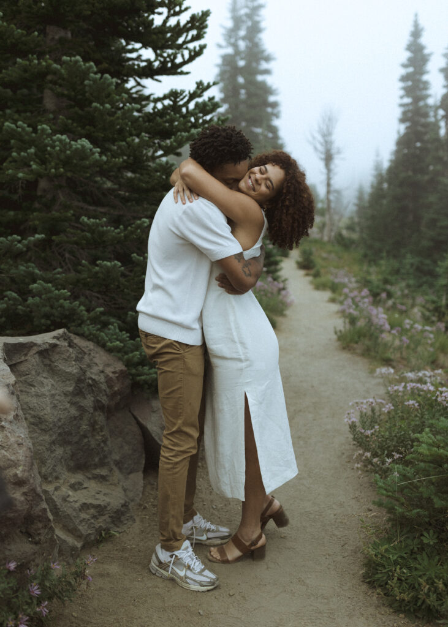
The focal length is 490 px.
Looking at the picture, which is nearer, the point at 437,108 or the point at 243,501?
the point at 243,501

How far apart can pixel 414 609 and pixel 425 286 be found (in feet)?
43.3

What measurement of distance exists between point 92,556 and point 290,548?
1165 millimetres

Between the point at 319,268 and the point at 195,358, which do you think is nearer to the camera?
the point at 195,358

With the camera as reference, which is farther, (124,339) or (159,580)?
(124,339)

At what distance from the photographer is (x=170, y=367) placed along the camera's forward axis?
250 centimetres

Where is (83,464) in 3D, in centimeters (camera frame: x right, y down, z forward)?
(-87, 93, 304)

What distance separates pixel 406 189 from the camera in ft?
83.6

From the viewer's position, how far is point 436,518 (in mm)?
2504

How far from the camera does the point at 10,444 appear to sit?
2.10 m

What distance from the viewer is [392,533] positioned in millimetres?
2641

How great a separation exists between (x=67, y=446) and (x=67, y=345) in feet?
1.99

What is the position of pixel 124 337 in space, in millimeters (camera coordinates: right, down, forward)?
(-701, 167, 3494)

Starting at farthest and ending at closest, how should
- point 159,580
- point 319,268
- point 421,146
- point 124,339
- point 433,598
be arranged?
point 421,146
point 319,268
point 124,339
point 159,580
point 433,598

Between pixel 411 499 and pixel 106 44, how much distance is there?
391 cm

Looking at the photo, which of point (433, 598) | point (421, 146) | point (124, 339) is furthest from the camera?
point (421, 146)

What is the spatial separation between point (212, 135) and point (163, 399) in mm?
1358

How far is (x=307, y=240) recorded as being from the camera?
27172mm

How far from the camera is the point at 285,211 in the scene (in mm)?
2594

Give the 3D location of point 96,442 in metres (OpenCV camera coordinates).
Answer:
(-0.81, 0.82, 3.14)

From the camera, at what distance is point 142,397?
373cm

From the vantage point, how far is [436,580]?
2.22 metres

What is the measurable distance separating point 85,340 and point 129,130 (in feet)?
5.07
